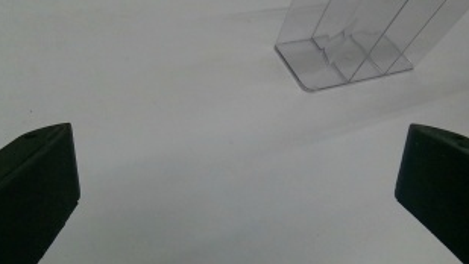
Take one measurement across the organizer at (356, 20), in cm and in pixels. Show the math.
Physical size ≈ 13.3 cm
Edge pixels: (286, 20), (457, 20)
Size in pixels = 457 - 286 = 171 px
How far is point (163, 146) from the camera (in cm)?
21.4
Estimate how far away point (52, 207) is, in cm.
7.8
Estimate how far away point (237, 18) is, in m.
0.307
